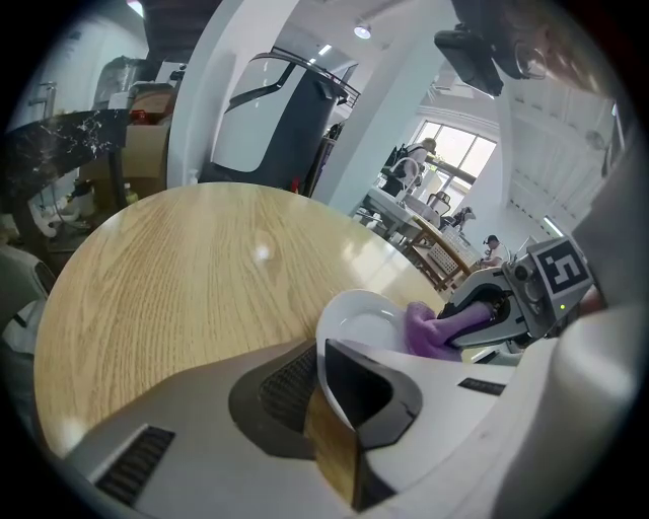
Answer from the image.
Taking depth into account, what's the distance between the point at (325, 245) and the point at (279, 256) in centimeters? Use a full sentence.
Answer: From the point at (325, 245) to the point at (279, 256) it is 8.5 centimeters.
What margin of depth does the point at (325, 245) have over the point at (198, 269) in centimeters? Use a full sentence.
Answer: Relative to the point at (198, 269), the point at (325, 245) is further back by 12.4 centimeters.
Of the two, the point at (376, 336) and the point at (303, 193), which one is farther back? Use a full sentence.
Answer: Of the point at (376, 336) and the point at (303, 193), the one farther from the camera is the point at (303, 193).
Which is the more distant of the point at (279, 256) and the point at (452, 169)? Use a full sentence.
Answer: Given the point at (279, 256) and the point at (452, 169), the farther one from the lens is the point at (452, 169).
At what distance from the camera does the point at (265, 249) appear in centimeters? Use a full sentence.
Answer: From where the picture was taken, the point at (265, 249) is about 17.1 centimeters away.
